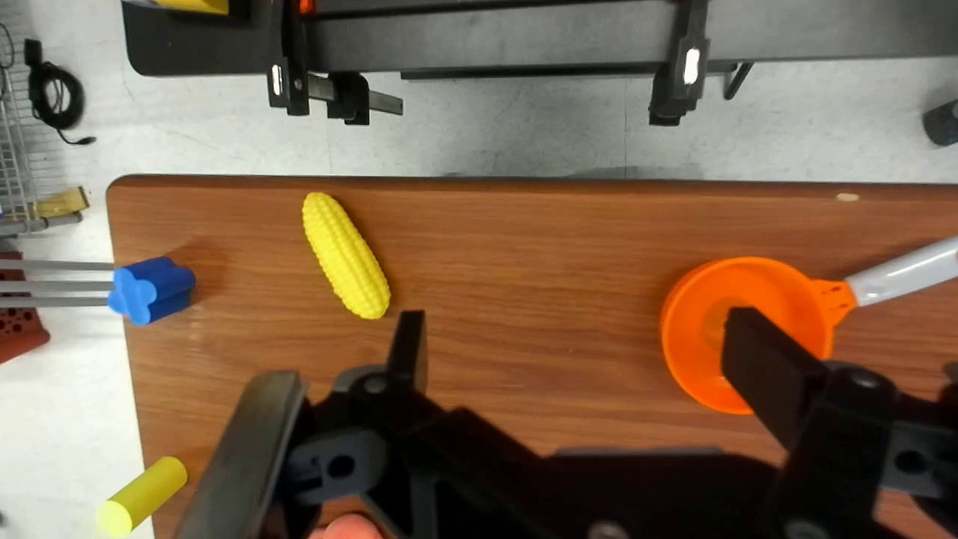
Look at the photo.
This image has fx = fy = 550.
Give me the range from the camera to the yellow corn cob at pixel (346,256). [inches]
about 13.8 in
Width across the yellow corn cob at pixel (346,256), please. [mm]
about 33 mm
